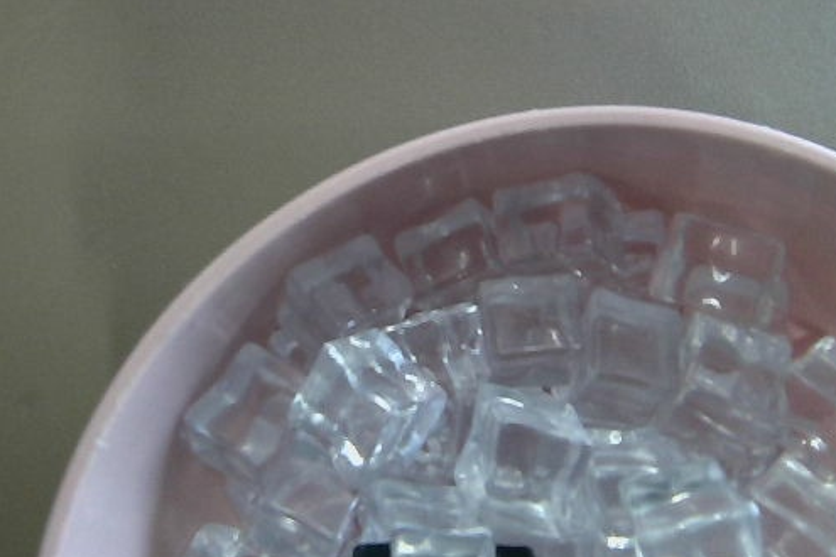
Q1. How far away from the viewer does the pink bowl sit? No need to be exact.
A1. Along the camera's viewing axis, the pink bowl is 6 in out.

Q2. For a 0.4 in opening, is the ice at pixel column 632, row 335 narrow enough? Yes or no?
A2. no

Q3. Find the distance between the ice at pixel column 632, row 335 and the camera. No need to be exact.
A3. The camera is separated from the ice at pixel column 632, row 335 by 7 in.

